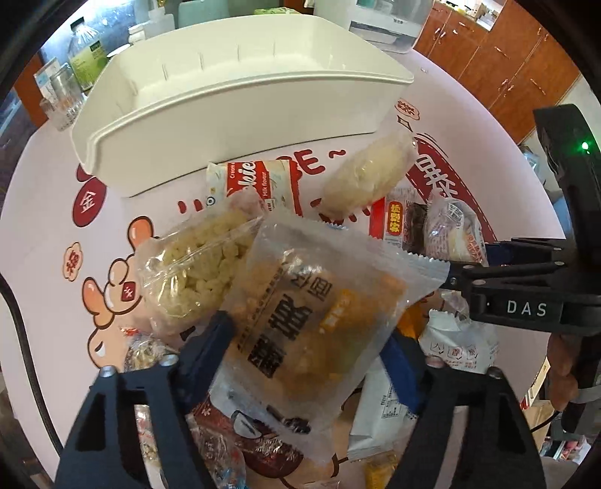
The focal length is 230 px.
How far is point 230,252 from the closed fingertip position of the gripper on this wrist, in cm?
5.6

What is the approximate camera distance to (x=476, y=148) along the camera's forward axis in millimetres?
281

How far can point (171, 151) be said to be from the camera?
148 mm

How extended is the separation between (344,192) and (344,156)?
0.274 feet

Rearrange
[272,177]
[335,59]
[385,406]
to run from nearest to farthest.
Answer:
[385,406] < [272,177] < [335,59]

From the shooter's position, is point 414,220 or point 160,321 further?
point 414,220

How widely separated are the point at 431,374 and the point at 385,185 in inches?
5.76

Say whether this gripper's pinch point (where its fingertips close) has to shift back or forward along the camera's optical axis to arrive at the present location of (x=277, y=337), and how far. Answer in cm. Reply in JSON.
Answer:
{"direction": "back", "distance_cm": 2.9}

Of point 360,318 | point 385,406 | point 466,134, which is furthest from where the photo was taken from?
point 466,134

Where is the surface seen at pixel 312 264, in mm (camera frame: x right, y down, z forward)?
(6, 4, 100)

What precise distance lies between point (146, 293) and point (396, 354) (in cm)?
14.2

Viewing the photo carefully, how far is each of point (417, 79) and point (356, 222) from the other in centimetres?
42.8

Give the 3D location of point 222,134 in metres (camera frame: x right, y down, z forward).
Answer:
(-0.061, -0.095, 0.158)

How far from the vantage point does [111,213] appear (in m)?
0.165

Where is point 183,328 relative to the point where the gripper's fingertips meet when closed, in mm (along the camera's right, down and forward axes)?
(-78, 15, 7)

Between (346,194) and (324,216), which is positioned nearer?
(346,194)

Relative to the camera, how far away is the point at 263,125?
0.167 m

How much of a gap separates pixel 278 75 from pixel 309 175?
97mm

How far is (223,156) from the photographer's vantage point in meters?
0.184

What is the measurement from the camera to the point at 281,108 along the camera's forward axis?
15.5cm

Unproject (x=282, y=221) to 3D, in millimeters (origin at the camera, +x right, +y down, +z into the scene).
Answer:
(-8, -16, 110)

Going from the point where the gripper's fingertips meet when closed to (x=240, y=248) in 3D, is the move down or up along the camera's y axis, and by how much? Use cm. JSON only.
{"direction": "up", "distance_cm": 3.9}

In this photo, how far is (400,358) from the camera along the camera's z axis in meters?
0.075

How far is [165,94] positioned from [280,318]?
335 mm

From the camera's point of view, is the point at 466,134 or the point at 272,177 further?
the point at 466,134

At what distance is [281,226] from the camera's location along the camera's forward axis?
0.358ft

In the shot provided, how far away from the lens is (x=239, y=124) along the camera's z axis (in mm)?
155
